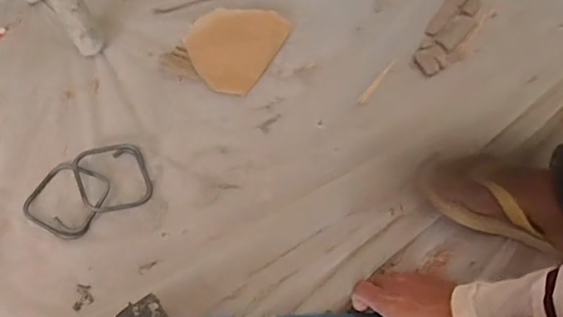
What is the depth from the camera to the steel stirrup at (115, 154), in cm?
68.9
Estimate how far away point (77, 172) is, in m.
0.67
